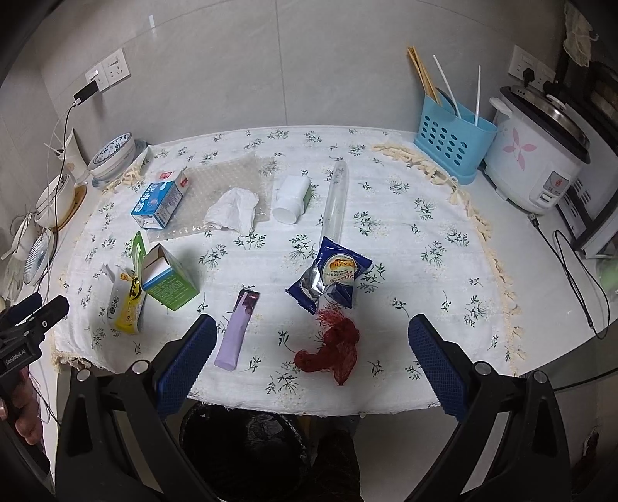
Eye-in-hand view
Query: Sliding a ruler held flat across the picture from its top edge downward, which of the crumpled tissue or the purple sachet seen at (238, 332) does the ruler reach first?
[A] the crumpled tissue
[B] the purple sachet
Result: A
Query: Seen by the camera, which item is not farther left, the purple sachet seen at (238, 332) or the blue wrapper?
[A] the blue wrapper
[B] the purple sachet
Result: A
Query: If the items were numbered upward starting from the bottom of the picture, which of the crumpled tissue or the purple sachet seen at (238, 332) gets the larger number?
[A] the purple sachet
[B] the crumpled tissue
Result: B
Query: Moving a pointer leftward across the image, is the blue wrapper reached after the crumpled tissue?
[A] no
[B] yes
Result: A
